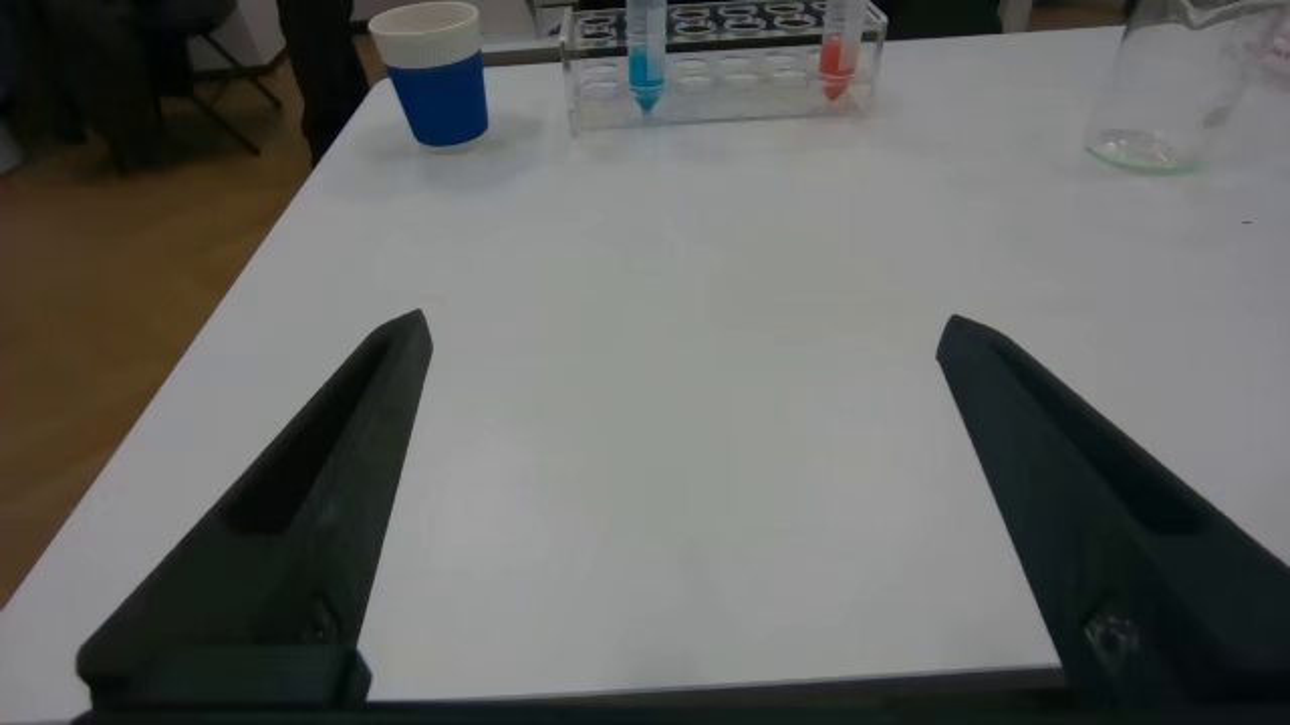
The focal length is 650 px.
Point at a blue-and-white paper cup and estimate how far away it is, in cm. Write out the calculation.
Location: (440, 97)
Endpoints: (392, 78), (482, 70)
Apparent size = √((482 − 392)² + (78 − 70)²) = 90 px
Actual size ≈ 6.4 cm
Distance = focal length × actual size / apparent size = 650 × 6.4 / 90 = 46.2 cm
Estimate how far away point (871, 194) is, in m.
0.43
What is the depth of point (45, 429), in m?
1.31
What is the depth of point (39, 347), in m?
1.51
